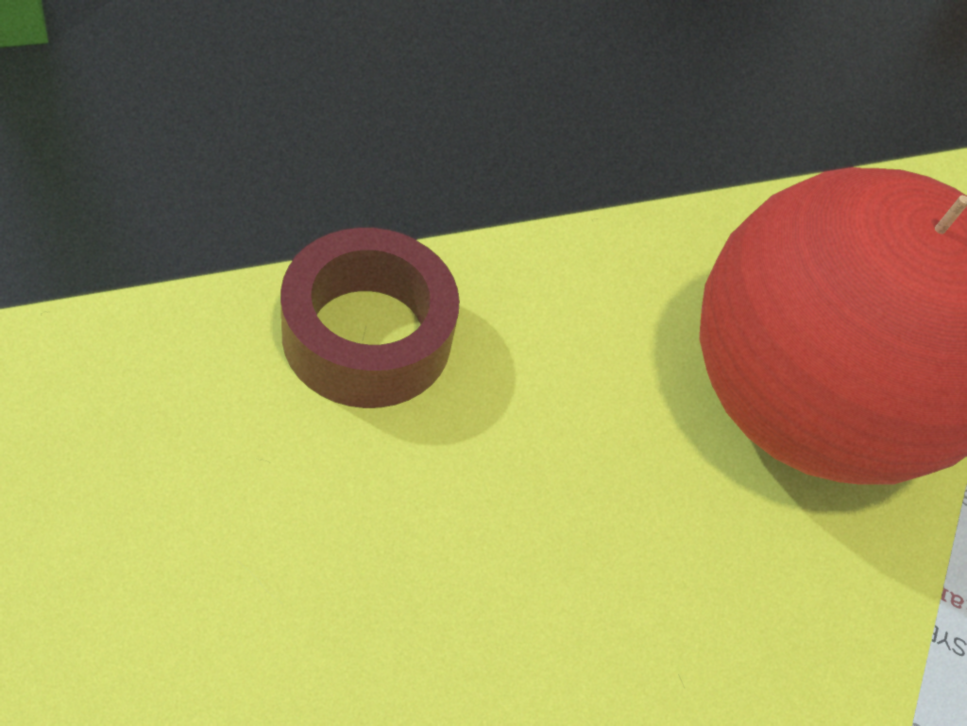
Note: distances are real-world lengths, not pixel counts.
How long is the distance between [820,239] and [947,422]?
5.1cm

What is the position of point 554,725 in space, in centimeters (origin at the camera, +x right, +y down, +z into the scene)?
(1.7, 8.4, 22.3)

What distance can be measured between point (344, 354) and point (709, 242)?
0.135 m

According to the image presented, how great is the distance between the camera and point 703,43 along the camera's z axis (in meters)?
1.773

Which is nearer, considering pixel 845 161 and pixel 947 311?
pixel 947 311

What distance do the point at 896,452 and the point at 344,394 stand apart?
0.454 ft

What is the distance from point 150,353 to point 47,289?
1.117m

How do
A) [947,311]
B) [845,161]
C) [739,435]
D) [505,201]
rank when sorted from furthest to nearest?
[845,161] > [505,201] > [739,435] > [947,311]

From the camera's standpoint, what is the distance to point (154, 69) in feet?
4.981

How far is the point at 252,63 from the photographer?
1560 millimetres

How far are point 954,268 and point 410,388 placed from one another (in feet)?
0.447

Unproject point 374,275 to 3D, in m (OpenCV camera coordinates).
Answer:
(-0.031, -0.025, 0.277)

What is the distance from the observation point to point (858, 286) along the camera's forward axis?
0.713 ft

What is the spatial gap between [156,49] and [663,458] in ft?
4.910

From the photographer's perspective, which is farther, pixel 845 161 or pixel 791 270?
pixel 845 161

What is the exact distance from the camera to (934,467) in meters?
0.235

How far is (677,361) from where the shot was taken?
0.941 ft

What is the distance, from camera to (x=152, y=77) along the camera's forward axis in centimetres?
150.9

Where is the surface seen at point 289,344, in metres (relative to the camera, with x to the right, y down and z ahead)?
(-0.052, -0.005, 0.257)

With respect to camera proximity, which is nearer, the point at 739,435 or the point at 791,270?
the point at 791,270

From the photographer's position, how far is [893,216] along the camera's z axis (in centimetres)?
22.4

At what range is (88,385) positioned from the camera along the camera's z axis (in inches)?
9.95

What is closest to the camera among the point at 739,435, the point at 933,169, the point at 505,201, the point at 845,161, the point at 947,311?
the point at 947,311
